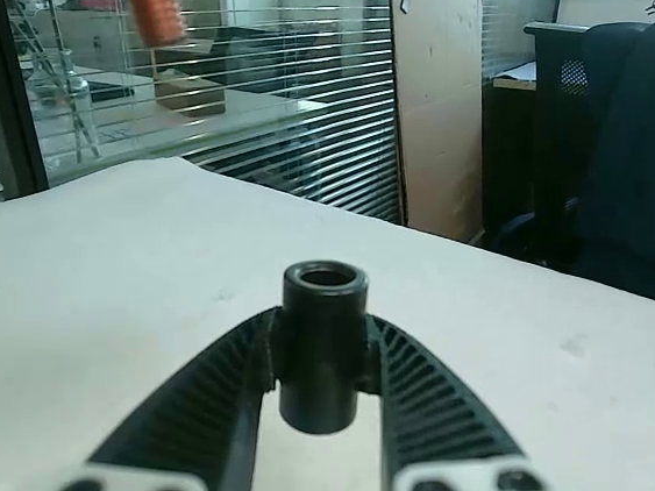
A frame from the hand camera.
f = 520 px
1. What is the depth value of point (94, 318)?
412 mm
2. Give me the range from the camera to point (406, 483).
79 mm
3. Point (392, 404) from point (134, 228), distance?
507 mm
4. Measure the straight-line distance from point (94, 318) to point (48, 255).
135 mm
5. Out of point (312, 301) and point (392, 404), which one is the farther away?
point (312, 301)
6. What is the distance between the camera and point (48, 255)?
506 mm
